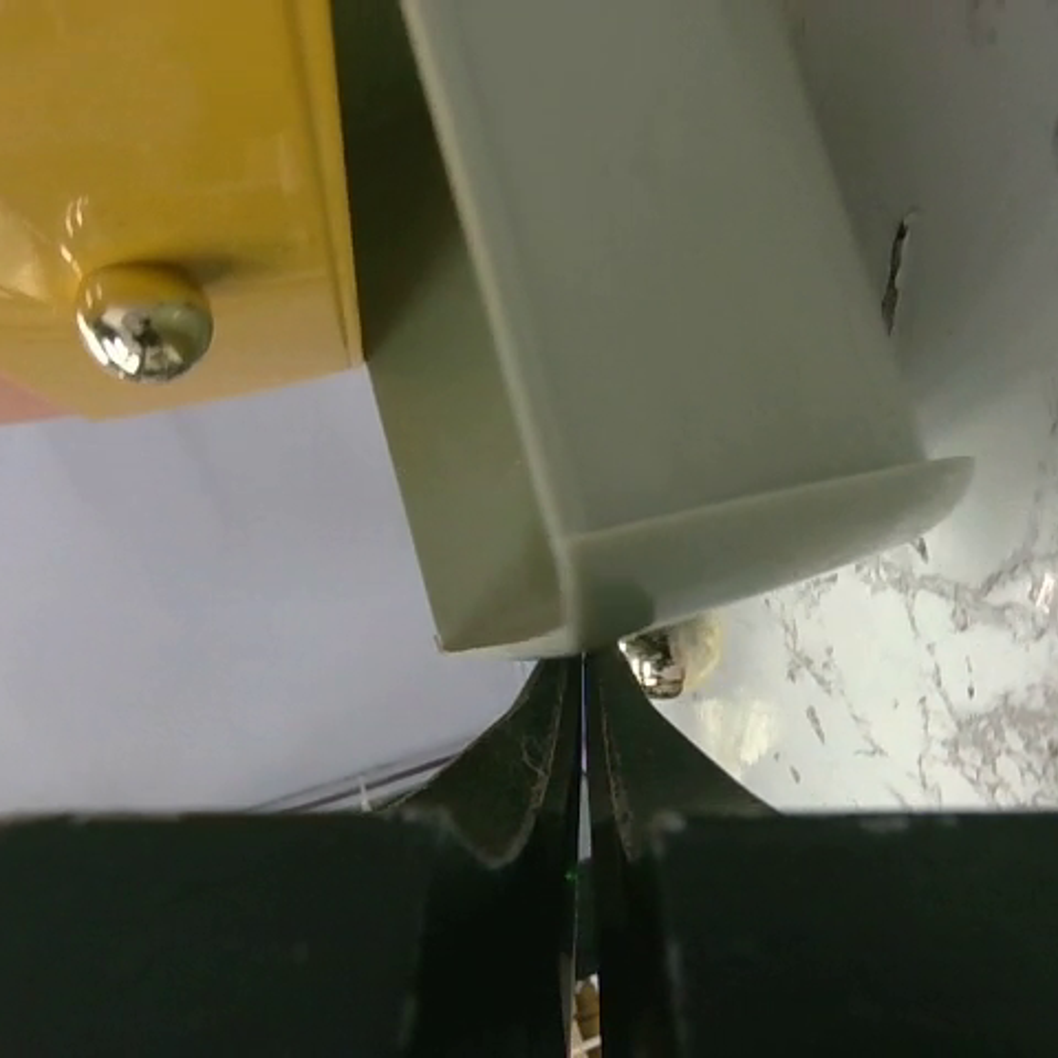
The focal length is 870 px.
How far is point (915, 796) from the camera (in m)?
0.212
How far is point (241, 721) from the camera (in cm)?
73.6
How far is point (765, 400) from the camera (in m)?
0.115
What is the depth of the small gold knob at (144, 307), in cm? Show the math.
Real size ≈ 2.1 cm
Edge pixels: (144, 265), (144, 382)
Size in pixels = 382 − 265 = 117 px
Depth = focal length × real size / size in pixels = 870 × 2.1 / 117 = 15.6 cm
